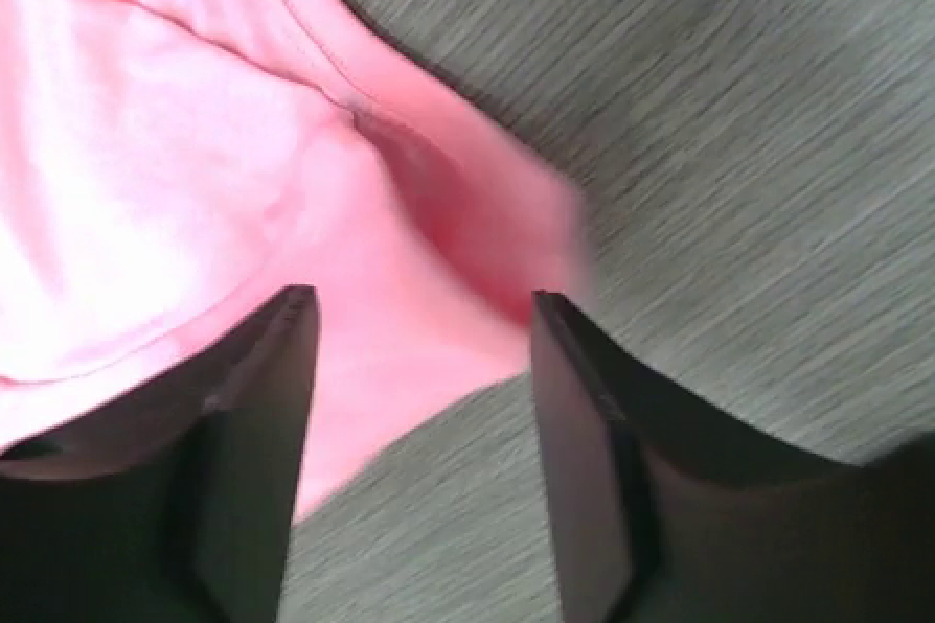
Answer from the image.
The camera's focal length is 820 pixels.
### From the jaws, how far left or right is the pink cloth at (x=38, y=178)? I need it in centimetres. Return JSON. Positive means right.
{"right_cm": -13.8}

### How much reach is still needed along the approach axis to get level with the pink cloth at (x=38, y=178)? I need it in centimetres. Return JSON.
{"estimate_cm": 11.2}

